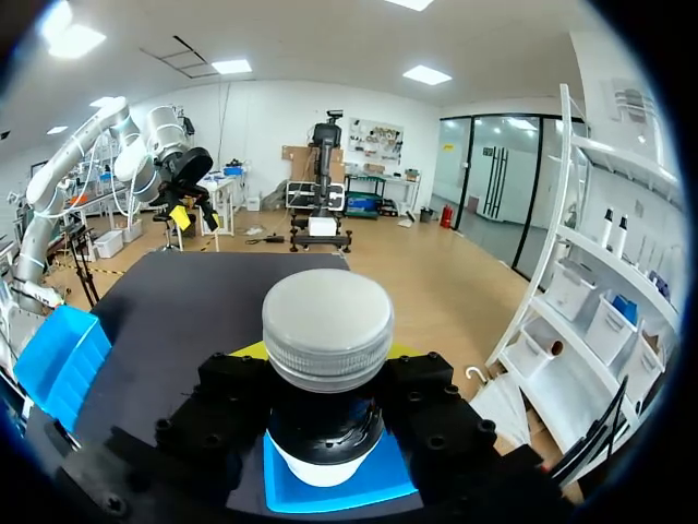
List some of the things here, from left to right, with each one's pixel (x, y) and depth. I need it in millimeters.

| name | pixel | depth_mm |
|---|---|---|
| white plastic bin | [253, 203] | 3835 |
| red fire extinguisher | [447, 213] | 4016 |

